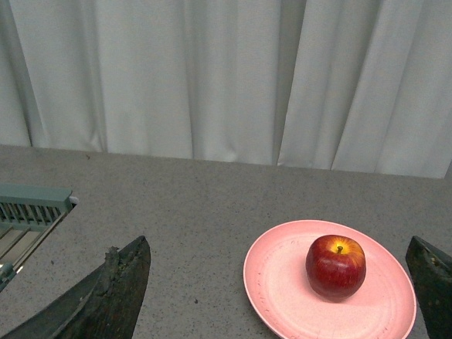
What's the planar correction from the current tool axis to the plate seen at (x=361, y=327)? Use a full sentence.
To line the gripper up with the plate seen at (x=361, y=327) in its own frame, it should move 13.3 centimetres right and 27.3 centimetres down.

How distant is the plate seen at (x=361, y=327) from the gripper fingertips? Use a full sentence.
The plate seen at (x=361, y=327) is located 34.6 centimetres from the end effector's fingertips.

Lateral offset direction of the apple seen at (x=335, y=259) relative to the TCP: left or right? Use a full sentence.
To bring the tool in line with the apple seen at (x=335, y=259), nudge it right.

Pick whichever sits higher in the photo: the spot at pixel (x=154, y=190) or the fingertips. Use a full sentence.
The spot at pixel (x=154, y=190) is higher in the photo.

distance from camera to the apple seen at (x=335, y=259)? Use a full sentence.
The apple seen at (x=335, y=259) appears at a camera distance of 38.1 centimetres.

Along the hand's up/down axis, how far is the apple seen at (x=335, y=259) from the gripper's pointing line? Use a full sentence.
In the gripper's frame, the apple seen at (x=335, y=259) sits relative to its pointing line, up or down, at 19.8 centimetres down.

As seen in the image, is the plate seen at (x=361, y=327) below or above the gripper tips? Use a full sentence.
The plate seen at (x=361, y=327) appears below the gripper tips in the image.

